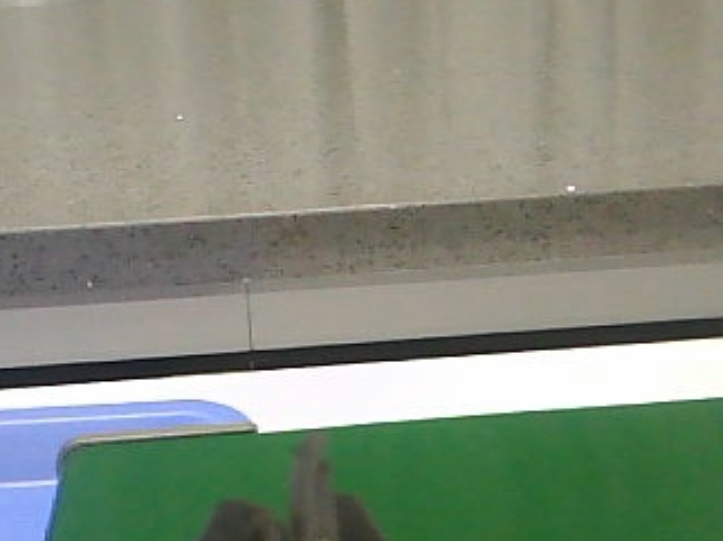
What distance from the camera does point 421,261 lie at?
57.8cm

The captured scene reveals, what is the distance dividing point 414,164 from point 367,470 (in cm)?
26.5

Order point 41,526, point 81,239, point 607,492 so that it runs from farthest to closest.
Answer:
point 81,239, point 41,526, point 607,492

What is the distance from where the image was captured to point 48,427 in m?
0.48

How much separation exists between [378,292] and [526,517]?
0.24 meters

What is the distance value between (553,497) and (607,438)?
0.04 meters

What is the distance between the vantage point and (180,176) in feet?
1.99

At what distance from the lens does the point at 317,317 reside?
0.59 m

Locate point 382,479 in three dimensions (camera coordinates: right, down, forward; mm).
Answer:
(7, 72, 379)

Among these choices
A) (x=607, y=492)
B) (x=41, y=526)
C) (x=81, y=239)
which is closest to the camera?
(x=607, y=492)

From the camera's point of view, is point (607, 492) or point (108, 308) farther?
point (108, 308)

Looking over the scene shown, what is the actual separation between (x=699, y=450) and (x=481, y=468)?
7.6cm

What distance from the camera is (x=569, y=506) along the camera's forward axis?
0.36 meters

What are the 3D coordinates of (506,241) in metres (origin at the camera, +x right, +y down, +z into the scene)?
(0.074, -0.015, 0.580)

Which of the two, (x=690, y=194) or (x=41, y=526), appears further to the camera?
(x=690, y=194)

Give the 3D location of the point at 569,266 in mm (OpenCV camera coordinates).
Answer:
(109, -2, 594)

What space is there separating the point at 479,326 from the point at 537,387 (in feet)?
0.16

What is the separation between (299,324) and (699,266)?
8.42 inches

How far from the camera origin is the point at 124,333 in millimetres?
576

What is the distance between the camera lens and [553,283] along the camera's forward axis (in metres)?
0.60

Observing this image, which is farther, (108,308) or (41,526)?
(108,308)

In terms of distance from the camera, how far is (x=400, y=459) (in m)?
0.39

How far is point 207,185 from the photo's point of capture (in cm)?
59.2
